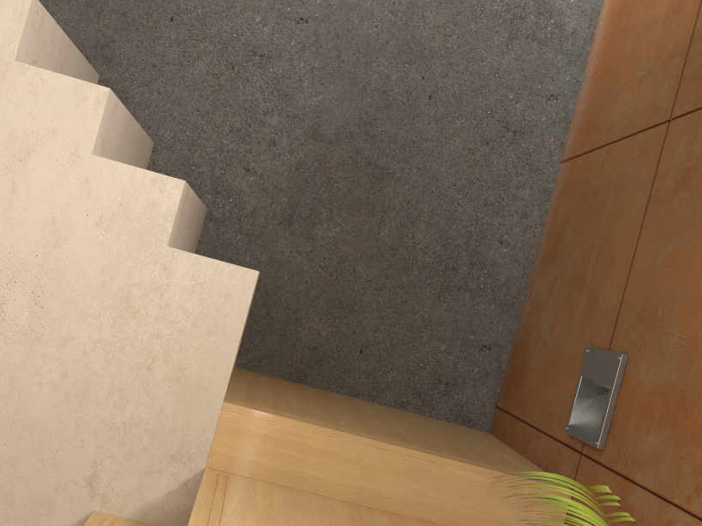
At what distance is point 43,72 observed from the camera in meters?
1.97

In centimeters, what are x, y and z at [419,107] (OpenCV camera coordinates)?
(26, -59, 290)

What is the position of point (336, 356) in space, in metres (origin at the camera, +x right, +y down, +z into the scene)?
(-0.06, 0.35, 2.84)

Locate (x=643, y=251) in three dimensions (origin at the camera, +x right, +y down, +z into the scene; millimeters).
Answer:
(804, -33, 2107)

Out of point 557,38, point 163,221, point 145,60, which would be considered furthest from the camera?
point 557,38

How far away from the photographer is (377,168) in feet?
9.44

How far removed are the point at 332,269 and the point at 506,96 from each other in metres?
0.94

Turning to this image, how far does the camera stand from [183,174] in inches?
110

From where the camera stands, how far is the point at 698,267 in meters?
1.82

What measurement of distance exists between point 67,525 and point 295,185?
4.67 feet

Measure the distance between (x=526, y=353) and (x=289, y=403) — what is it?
0.94m

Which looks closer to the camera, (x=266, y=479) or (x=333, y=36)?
(x=266, y=479)

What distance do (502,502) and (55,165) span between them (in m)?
1.50

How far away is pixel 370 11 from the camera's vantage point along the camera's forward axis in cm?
289

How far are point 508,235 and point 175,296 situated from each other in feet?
4.71

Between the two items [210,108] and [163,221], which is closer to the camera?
[163,221]

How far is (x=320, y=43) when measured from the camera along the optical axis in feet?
9.39

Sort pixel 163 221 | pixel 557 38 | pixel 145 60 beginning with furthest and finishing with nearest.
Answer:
pixel 557 38, pixel 145 60, pixel 163 221

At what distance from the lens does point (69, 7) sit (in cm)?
276

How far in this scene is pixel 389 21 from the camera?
2.89m

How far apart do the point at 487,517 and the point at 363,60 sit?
170 cm

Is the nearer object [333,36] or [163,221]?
[163,221]

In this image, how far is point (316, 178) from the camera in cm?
285
